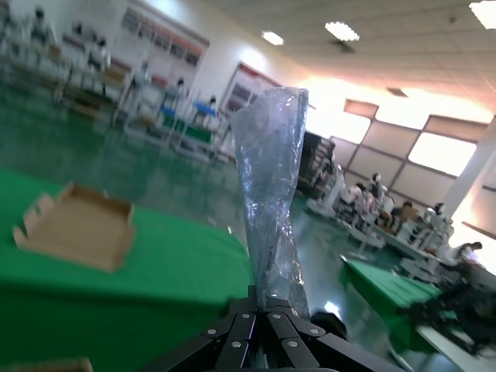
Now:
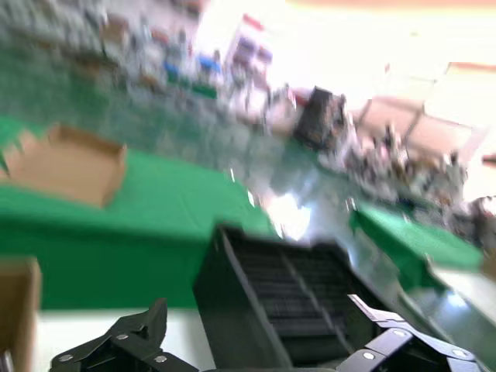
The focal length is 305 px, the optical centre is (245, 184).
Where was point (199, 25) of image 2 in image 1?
[197, 72]
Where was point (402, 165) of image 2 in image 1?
[389, 213]
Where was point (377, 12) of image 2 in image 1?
[363, 69]
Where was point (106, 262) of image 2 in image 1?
[113, 327]
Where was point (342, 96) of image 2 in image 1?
[331, 140]
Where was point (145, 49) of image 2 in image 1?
[144, 93]
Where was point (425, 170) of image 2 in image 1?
[410, 220]
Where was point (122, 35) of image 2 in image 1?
[123, 78]
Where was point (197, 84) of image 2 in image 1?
[192, 127]
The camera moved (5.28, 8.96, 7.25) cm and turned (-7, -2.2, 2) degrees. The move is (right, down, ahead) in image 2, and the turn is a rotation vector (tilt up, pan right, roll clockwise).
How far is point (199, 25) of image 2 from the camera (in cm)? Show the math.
Same point in image 1: (197, 72)
Lens distortion: small
Without the rotation = (197, 72) rotated by (7, 2.2, -2) degrees = (202, 30)
Parallax in y = 30 − 25 = 5 px, too small to triangulate
Depth by eye ≈ 591.3 cm
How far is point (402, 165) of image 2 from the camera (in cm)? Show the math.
Same point in image 1: (389, 213)
Lens distortion: small
Without the rotation = (389, 213) rotated by (7, 2.2, -2) degrees = (403, 171)
Parallax in y = 171 − 165 = 6 px, too small to triangulate
Depth by eye ≈ 466.2 cm
